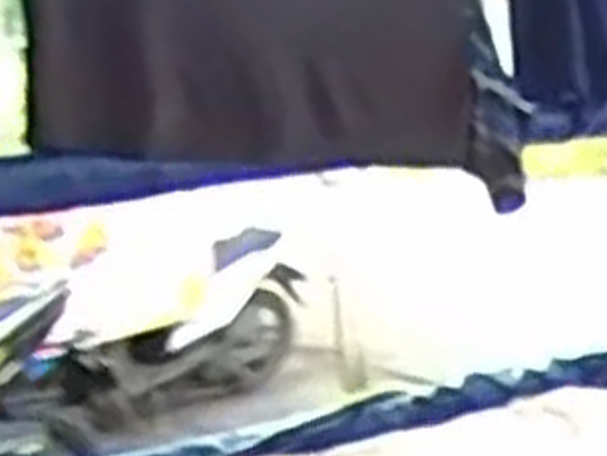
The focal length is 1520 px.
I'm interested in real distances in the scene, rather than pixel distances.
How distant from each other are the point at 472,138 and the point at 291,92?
21.6cm

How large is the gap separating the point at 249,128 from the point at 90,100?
0.583 feet

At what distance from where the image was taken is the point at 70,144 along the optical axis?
1.386 meters

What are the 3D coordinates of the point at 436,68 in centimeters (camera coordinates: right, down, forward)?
(14.9, -17.8, 168.1)

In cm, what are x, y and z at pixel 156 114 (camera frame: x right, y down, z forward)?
(-14.0, -10.8, 144.7)

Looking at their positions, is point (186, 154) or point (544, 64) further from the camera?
point (544, 64)

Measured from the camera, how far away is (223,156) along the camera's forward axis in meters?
1.488

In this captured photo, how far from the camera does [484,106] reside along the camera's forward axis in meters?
1.647

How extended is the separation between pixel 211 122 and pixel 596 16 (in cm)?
53.1

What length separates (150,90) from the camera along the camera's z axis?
1.452 meters

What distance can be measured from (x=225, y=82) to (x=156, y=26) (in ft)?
0.287

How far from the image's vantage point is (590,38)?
5.774 feet

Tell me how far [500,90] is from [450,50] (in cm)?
7.4

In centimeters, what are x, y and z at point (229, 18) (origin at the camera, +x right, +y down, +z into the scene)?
(-7.4, -20.9, 151.3)

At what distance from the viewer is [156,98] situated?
1.453m

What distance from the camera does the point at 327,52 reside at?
5.224ft

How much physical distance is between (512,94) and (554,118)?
0.186 feet

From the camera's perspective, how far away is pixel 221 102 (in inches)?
58.83

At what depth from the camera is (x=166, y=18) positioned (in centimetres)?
148.3
